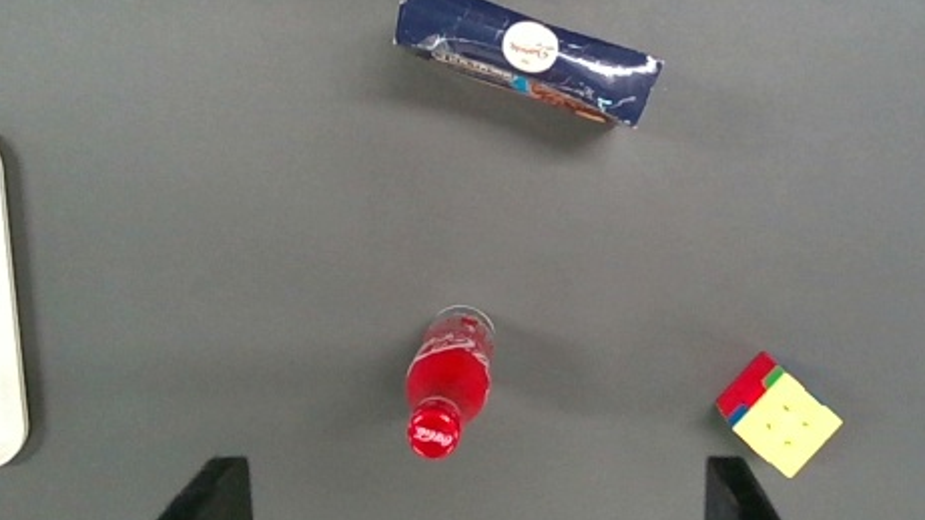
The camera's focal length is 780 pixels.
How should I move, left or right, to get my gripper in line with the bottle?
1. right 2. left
2.
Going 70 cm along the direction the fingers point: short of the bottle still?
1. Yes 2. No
2.
